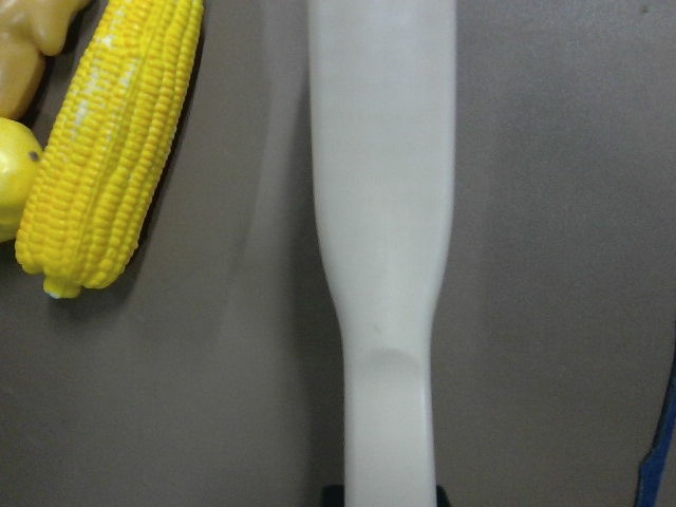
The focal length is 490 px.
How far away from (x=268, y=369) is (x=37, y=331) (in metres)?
0.143

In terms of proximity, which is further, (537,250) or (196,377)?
(196,377)

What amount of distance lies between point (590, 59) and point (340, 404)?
0.654ft

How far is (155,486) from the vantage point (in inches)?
10.45

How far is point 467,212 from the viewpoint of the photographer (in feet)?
0.757

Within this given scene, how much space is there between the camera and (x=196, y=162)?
0.858ft

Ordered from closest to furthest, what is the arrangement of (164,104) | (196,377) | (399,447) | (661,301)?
1. (399,447)
2. (661,301)
3. (164,104)
4. (196,377)

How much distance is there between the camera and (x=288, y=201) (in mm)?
250

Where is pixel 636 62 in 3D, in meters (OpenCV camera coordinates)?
(0.132, -0.084, 0.216)

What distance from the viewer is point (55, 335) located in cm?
28.0

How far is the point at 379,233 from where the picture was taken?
128 mm

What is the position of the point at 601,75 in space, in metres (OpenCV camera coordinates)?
(0.118, -0.079, 0.219)

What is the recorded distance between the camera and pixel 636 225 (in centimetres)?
21.6

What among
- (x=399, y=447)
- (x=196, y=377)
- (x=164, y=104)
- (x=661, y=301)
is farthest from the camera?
(x=196, y=377)

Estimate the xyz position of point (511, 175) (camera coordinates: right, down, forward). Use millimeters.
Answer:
(80, -35, 227)

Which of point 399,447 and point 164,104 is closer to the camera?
point 399,447

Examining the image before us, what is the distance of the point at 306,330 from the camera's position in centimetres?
24.8

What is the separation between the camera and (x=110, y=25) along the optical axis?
0.738 feet

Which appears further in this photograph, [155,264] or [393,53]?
[155,264]

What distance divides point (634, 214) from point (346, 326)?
0.520 ft

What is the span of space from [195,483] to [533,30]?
283mm

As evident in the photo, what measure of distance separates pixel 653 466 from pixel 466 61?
0.201 meters

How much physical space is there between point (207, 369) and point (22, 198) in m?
0.125
